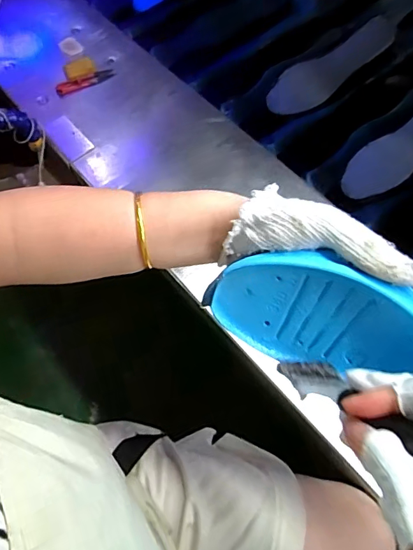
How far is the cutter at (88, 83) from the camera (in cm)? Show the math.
Edge pixels: (56, 92), (114, 70)
Physical size parallel to the image plane: about 10.3 cm
Apparent size = sqrt((114 - 56)^2 + (92 - 70)^2) = 62 px
Focal length: about 450 px
Depth = focal length * physical size / apparent size = 450 * 10.3 / 62 = 74.8 cm
